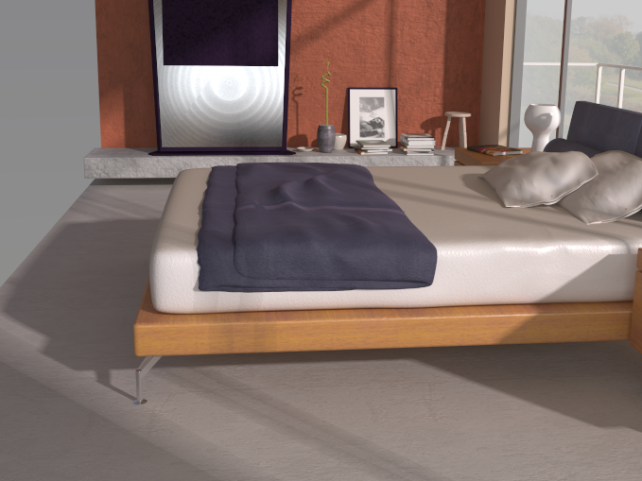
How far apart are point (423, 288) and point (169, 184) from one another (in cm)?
448

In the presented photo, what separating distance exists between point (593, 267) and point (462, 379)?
0.67 meters

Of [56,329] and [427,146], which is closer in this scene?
[56,329]

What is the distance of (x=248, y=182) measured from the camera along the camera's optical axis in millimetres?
4197

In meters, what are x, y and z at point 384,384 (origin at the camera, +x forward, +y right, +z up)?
(3.31, 0.25, -0.56)

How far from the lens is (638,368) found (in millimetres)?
3483

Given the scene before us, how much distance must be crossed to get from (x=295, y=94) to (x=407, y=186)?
11.6 ft

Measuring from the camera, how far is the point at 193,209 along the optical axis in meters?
3.72

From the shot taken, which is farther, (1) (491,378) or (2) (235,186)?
(2) (235,186)

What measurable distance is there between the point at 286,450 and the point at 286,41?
4.89m

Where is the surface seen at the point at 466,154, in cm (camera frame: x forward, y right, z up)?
(542, 95, 56)

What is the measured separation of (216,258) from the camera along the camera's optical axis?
3070 millimetres

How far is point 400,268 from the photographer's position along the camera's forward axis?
312 cm

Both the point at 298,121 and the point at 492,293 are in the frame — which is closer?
the point at 492,293

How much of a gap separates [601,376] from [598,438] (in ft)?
1.83

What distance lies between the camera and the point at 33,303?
165 inches

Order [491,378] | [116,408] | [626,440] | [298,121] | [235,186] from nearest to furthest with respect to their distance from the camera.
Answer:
[626,440]
[116,408]
[491,378]
[235,186]
[298,121]

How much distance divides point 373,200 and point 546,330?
39.7 inches

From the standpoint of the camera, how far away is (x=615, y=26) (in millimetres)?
22562

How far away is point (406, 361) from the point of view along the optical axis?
353cm

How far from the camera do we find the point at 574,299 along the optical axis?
3.29 m

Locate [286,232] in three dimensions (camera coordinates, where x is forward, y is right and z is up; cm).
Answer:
(318, -13, 3)

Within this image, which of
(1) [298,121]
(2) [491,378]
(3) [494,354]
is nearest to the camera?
(2) [491,378]
